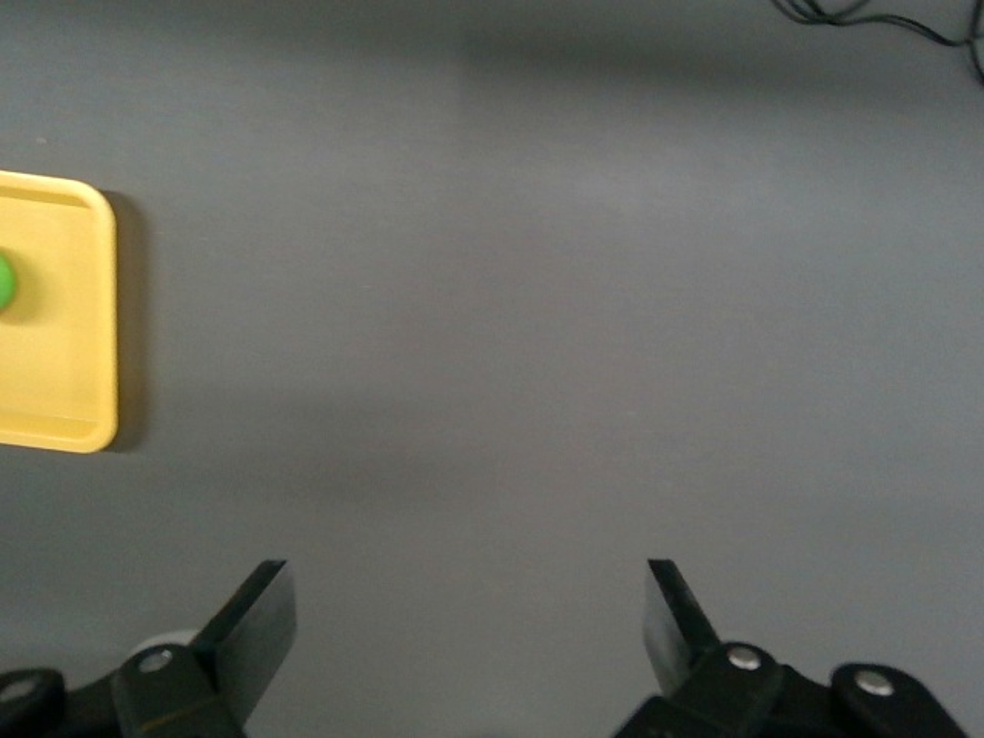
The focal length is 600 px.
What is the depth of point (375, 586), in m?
0.648
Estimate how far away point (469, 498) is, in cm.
62.5
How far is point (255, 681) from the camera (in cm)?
12.9
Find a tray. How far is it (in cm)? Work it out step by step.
Position in the image: (56, 222)
Endpoints: (58, 179), (58, 449)
Size in pixels = 449 − 179 = 270 px
Actual size ≈ 26.3 cm
Distance = focal length × actual size / size in pixels = 600 × 26.3 / 270 = 58.4 cm
